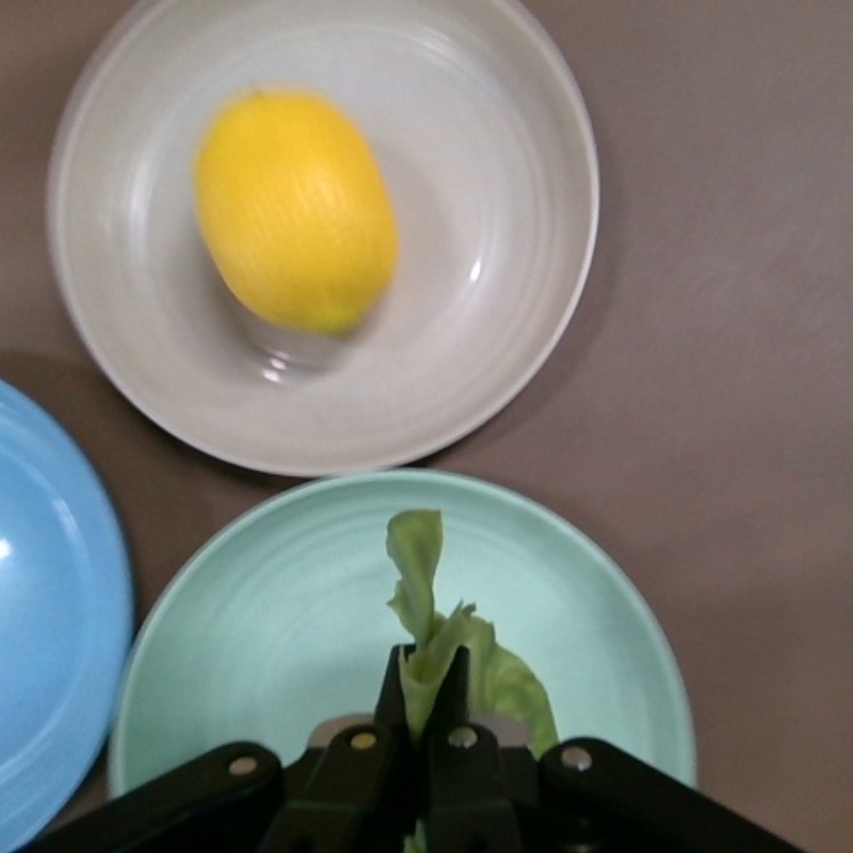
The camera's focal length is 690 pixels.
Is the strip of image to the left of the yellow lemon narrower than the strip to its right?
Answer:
Yes
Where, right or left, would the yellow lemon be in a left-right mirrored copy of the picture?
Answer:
Right
